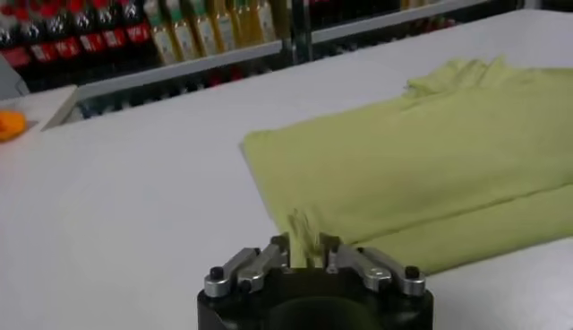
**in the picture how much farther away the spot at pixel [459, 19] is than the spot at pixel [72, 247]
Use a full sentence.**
Measured from the camera, the spot at pixel [459, 19] sits behind the spot at pixel [72, 247] by 1151 millimetres.

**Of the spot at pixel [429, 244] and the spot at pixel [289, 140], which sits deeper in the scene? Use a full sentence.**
Given the spot at pixel [429, 244] and the spot at pixel [289, 140], the farther one from the lens is the spot at pixel [289, 140].

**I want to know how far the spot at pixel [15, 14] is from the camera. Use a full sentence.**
From the lens, the spot at pixel [15, 14] is about 874 millimetres away.

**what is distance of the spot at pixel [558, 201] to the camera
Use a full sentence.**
Relative to the camera, the spot at pixel [558, 201] sits at a depth of 274 millimetres.

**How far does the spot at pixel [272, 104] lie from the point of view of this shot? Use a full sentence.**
Seen from the camera, the spot at pixel [272, 104] lies at a depth of 511 millimetres.

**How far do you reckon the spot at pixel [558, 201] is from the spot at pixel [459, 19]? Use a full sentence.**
The spot at pixel [558, 201] and the spot at pixel [459, 19] are 1545 millimetres apart.

